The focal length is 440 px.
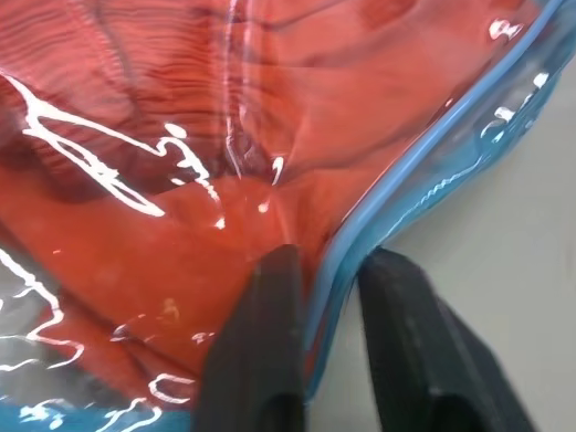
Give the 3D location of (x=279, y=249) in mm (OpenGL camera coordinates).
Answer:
(-2, -7, -90)

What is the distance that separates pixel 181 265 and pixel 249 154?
38 millimetres

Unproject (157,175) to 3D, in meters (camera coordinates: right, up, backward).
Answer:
(-0.035, 0.011, -0.115)

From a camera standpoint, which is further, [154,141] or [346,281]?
[154,141]

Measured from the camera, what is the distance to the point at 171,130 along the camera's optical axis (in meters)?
0.12

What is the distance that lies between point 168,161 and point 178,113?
16mm

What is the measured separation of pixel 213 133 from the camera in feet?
0.41

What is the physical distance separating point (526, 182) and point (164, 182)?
0.13m

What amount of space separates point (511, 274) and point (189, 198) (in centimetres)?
11.2

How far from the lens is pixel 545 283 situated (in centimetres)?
15.2

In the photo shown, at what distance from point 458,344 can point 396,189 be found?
4.9cm

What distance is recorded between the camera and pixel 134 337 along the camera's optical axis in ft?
0.31

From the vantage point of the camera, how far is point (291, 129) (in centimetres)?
12.6

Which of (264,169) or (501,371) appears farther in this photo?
(264,169)

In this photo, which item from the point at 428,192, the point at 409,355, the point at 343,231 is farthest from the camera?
the point at 428,192

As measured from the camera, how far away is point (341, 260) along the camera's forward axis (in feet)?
0.29

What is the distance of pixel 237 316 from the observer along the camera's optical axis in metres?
0.07

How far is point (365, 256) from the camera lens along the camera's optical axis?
0.284ft

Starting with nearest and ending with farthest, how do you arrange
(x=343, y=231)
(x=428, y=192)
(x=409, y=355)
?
(x=409, y=355), (x=343, y=231), (x=428, y=192)

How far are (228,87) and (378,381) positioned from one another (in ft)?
0.30

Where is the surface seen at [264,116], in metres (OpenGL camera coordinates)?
(-0.007, 0.029, -0.127)

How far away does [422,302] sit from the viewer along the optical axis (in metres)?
0.07

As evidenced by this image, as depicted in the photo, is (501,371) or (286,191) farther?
(286,191)
